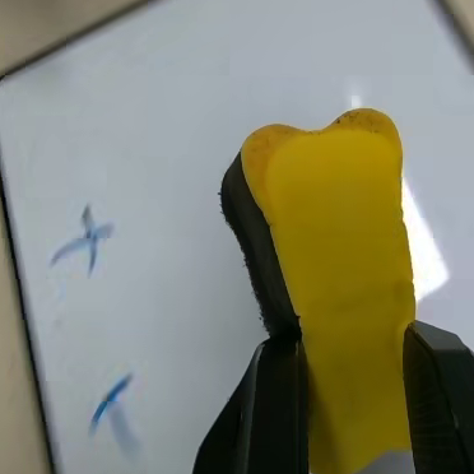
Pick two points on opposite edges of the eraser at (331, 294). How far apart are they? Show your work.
Actual size ≈ 3.1 cm
Edges: (259, 301), (413, 287)
Size in the image = √((413 - 259)² + (301 - 287)²) = 155 px
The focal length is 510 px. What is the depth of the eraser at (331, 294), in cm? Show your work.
Distance from the camera = focal length × actual size / size in the image = 510 × 3.1 / 155 = 10.2 cm
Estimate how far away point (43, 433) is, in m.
0.209
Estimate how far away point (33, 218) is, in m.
0.229
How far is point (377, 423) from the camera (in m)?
0.100
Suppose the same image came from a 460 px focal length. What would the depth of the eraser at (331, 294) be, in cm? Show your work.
Distance from the camera = focal length × actual size / size in the image = 460 × 3.1 / 155 = 9.2 cm
